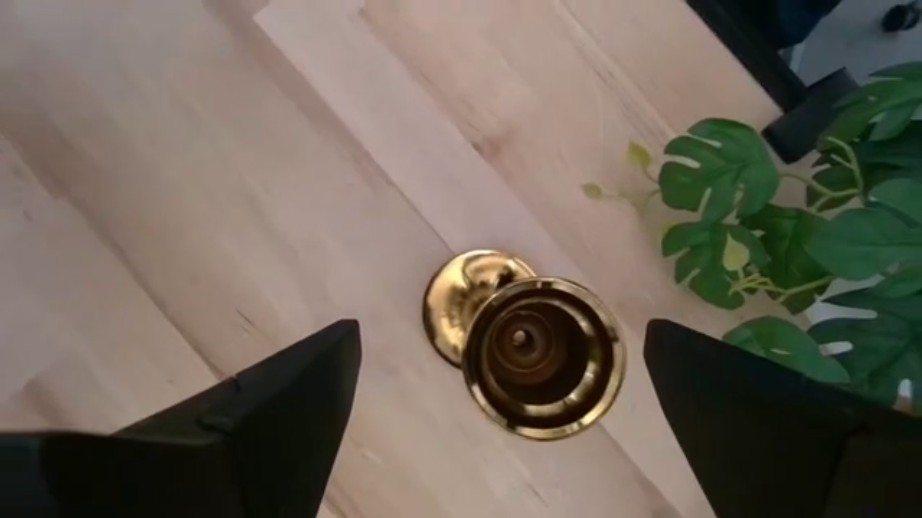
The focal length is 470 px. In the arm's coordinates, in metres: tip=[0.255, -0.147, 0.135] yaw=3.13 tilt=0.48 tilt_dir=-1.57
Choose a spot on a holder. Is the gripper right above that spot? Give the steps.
Holder: pixel (540, 353)
Going straight down, the gripper lands at: (508, 344)
Gap right in the image ≈ 0.008 m
Gap up in the image ≈ -0.002 m
Image right, in the arm's axes = (cos(yaw), sin(yaw)) = (cos(3.13), sin(3.13)) = (-1.000, 0.012)
Image up, in the arm's axes = (-sin(yaw), cos(yaw)) = (-0.012, -1.000)
Move = gap right × image right + gap up × image up = 0.008 × (-1.000, 0.012) + (-0.002) × (-0.012, -1.000) = (-0.008, 0.002) m
New position = tip + move = (0.255, -0.147) + (-0.008, 0.002) = (0.247, -0.145) m
Distance to move = √((-0.008)² + 0.002²) = 0.008 m
Lined up (within 0.02 m)? 0.008 < 0.02, so yes
